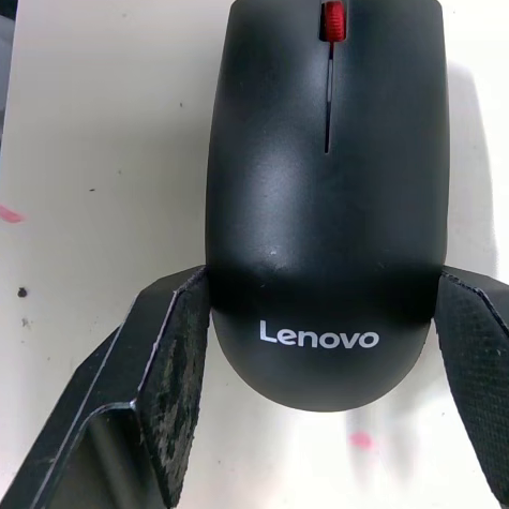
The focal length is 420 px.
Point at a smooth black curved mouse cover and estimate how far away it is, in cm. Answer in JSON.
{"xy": [326, 242], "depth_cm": 9.1}
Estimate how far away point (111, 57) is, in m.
0.13
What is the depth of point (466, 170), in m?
0.12
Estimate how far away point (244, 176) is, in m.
0.10
